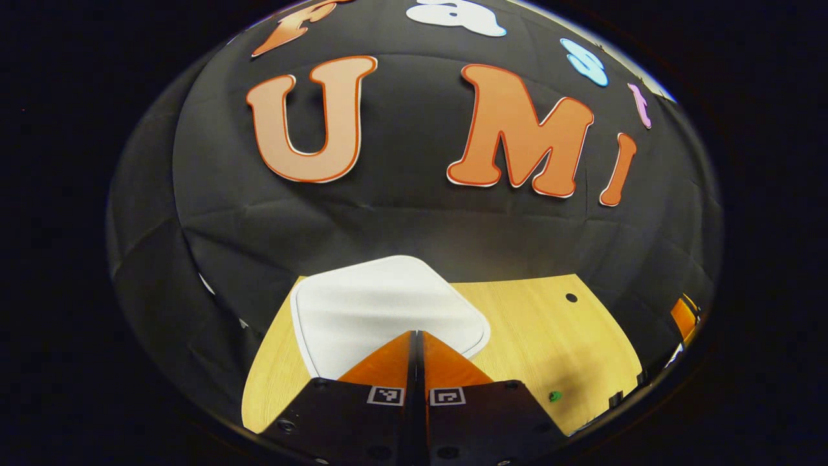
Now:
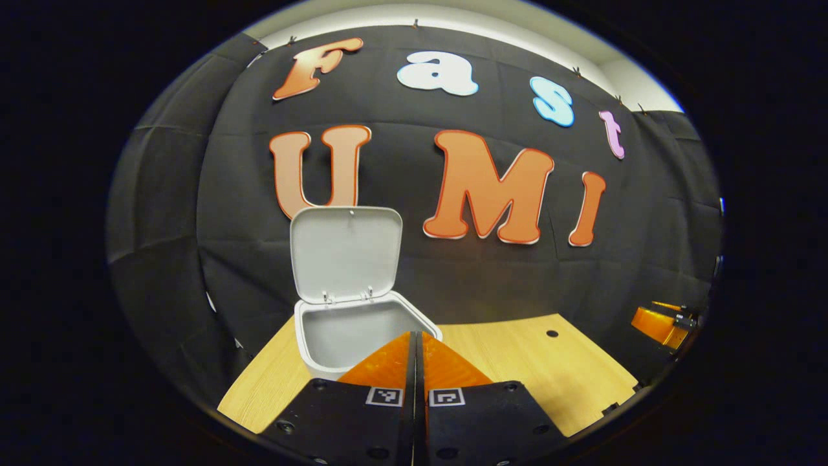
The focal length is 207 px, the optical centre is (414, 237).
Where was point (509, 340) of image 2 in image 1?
[529, 302]
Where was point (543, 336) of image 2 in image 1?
[563, 299]
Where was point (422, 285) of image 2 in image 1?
[441, 241]
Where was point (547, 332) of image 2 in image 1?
[566, 296]
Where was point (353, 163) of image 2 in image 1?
[353, 98]
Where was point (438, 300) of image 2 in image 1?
[459, 256]
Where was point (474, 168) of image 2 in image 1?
[510, 108]
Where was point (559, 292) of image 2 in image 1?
[581, 252]
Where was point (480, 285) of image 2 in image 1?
[506, 241]
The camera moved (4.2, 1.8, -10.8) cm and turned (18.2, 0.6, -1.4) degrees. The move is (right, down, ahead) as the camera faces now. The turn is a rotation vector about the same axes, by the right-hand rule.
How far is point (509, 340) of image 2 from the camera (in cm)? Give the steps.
Same point in image 1: (529, 302)
Lens distortion: too large to triangulate
Depth by eye ≈ 60.7 cm
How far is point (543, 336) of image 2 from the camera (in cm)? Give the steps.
Same point in image 1: (563, 299)
Lens distortion: too large to triangulate
Depth by eye ≈ 60.2 cm
